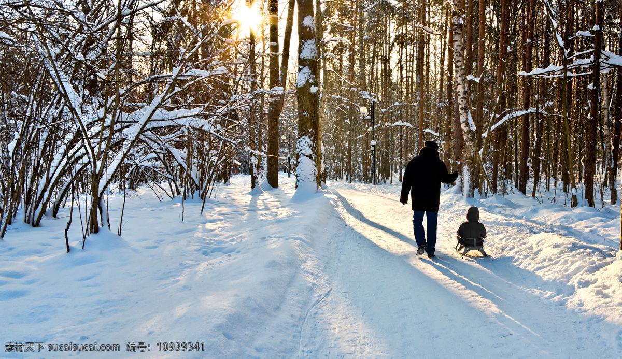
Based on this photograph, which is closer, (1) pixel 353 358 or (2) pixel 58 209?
(1) pixel 353 358

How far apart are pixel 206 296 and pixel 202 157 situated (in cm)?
733

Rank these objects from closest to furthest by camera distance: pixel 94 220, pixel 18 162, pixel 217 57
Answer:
1. pixel 94 220
2. pixel 18 162
3. pixel 217 57

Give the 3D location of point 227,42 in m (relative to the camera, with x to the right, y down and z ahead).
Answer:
(-1.47, -2.42, 5.64)

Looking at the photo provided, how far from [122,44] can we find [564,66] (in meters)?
8.65

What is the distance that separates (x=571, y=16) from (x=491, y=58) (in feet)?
20.0

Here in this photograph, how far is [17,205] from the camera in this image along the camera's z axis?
529cm

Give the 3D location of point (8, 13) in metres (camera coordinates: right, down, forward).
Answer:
(-3.52, -1.93, 3.72)

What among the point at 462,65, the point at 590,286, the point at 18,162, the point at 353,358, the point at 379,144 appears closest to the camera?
the point at 353,358

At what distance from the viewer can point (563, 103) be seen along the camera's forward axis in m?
7.88

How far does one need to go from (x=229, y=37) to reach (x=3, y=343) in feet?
23.3

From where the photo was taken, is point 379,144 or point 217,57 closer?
point 217,57

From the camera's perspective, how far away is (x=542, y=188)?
18.1 metres

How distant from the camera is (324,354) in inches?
104

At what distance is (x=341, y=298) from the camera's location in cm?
365

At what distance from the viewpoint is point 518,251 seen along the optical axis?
5.05 meters

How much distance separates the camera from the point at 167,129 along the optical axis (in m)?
9.27

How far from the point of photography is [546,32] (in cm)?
1269

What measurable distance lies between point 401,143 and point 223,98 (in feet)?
79.5

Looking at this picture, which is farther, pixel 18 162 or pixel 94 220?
pixel 18 162

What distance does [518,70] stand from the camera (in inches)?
794

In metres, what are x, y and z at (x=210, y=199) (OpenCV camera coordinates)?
(-3.39, 0.68, 10.83)

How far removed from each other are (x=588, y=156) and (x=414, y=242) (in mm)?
6706
